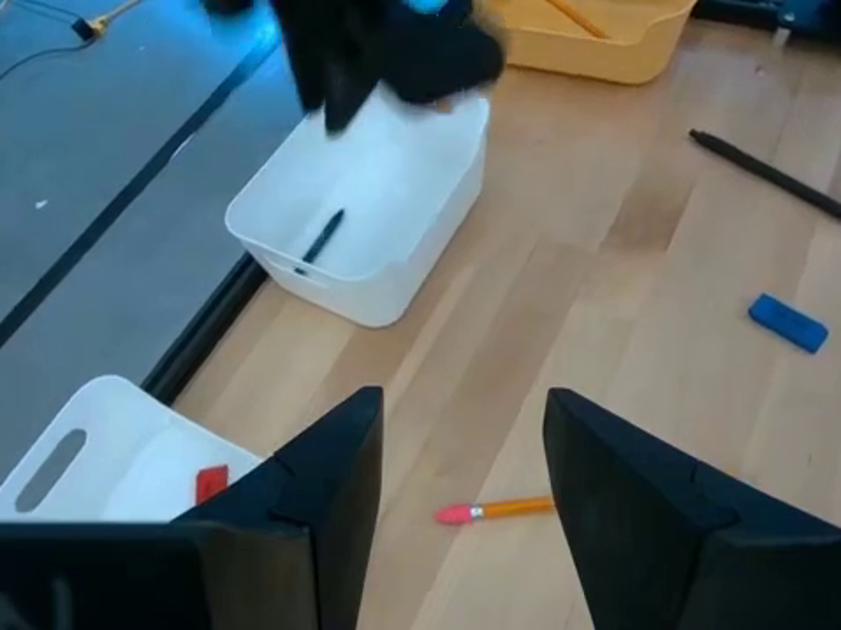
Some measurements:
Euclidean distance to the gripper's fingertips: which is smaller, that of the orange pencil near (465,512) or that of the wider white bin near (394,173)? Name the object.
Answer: orange pencil
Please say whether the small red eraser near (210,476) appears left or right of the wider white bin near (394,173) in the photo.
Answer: left
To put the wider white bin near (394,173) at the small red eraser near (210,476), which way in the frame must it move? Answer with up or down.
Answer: down
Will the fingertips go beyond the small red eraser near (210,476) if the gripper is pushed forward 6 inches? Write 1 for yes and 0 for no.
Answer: 0
